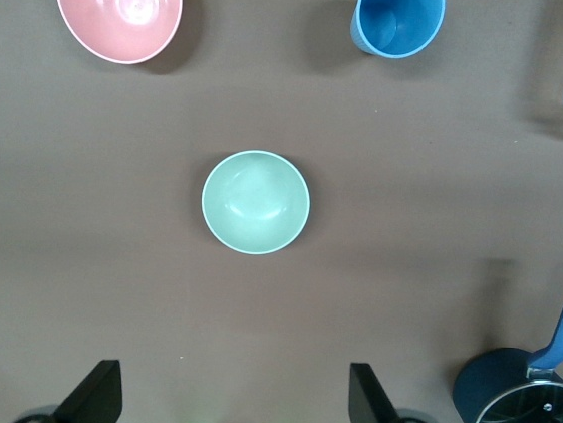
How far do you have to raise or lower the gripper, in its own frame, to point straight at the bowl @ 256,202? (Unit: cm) 5.4 up
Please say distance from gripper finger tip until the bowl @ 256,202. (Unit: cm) 38.2
